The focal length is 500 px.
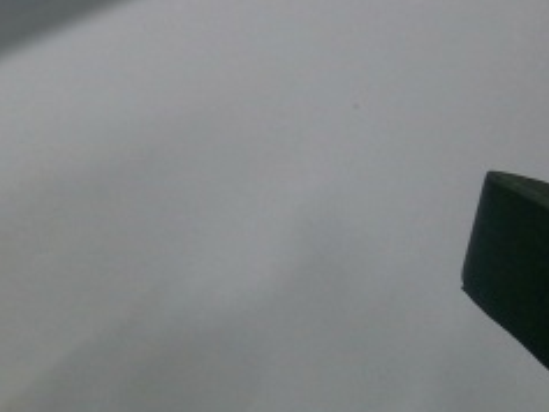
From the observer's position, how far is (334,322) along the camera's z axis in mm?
146

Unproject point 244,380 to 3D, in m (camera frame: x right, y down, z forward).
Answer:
(-0.008, 0.046, 0.132)

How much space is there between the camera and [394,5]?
0.240m

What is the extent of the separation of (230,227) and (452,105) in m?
0.107

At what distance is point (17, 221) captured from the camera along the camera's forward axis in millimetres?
143

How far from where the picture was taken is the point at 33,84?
6.90 inches

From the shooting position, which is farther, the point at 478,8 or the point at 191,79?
the point at 478,8

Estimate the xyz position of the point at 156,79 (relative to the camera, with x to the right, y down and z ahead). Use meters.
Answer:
(-0.045, -0.048, 0.187)

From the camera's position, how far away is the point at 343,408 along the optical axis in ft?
0.438

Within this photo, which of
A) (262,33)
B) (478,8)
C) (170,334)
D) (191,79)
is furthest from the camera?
(478,8)

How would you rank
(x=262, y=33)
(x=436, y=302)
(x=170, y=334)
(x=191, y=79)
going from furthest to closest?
(x=262, y=33), (x=191, y=79), (x=436, y=302), (x=170, y=334)

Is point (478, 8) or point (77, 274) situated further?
point (478, 8)

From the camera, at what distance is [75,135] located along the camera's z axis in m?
0.166

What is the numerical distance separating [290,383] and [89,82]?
127 mm

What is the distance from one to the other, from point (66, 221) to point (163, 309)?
42mm

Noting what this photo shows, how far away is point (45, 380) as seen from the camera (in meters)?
0.121

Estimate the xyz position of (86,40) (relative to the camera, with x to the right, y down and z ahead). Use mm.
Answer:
(-76, -67, 193)

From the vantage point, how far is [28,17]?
19.5cm

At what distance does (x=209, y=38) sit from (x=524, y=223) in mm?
154

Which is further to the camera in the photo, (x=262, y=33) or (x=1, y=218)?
(x=262, y=33)

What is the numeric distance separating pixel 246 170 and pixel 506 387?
0.317ft

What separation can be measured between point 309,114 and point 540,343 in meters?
0.122

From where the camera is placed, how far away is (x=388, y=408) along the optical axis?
136mm
